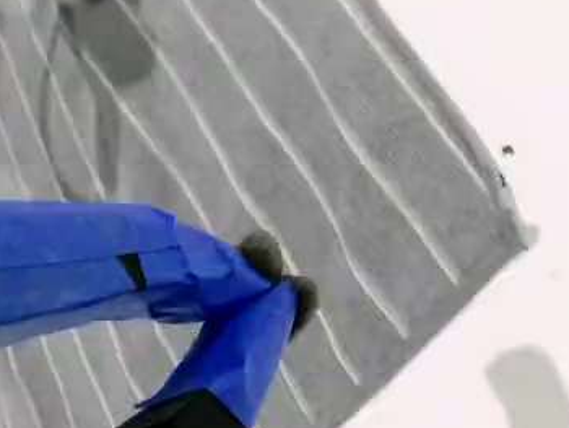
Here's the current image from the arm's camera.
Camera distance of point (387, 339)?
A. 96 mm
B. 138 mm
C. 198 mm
C
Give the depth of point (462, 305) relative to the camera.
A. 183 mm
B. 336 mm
A
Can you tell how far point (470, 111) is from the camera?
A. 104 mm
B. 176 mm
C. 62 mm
B
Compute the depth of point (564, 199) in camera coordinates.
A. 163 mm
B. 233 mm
A
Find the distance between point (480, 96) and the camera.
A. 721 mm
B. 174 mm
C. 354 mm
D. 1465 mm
B
